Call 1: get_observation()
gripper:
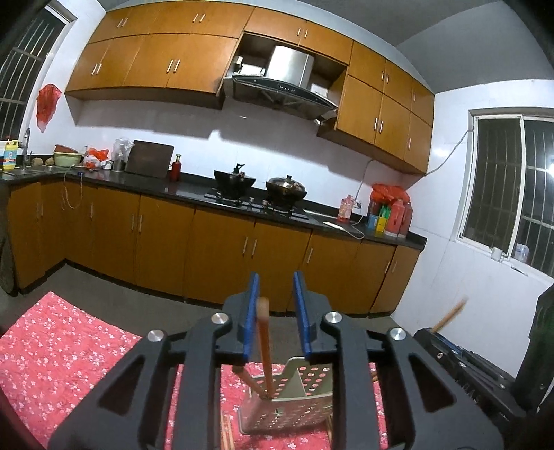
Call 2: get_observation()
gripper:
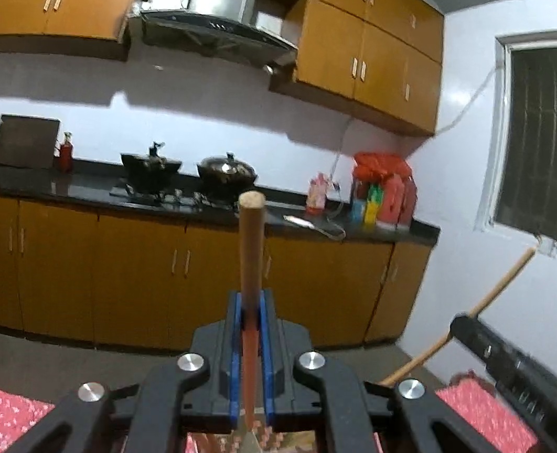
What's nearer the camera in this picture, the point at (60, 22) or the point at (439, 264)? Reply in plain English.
For the point at (60, 22) versus the point at (439, 264), closer to the camera is the point at (60, 22).
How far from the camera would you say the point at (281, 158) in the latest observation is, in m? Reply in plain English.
The estimated depth of the point at (281, 158) in the latest observation from the camera is 2.02m.
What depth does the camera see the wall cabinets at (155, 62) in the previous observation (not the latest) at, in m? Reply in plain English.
The estimated depth of the wall cabinets at (155, 62) in the previous observation (not the latest) from the camera is 1.06m.
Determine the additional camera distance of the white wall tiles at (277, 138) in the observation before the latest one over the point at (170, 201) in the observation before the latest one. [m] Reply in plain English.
How much farther the white wall tiles at (277, 138) in the observation before the latest one is than the point at (170, 201) in the observation before the latest one from the camera: 0.58m.
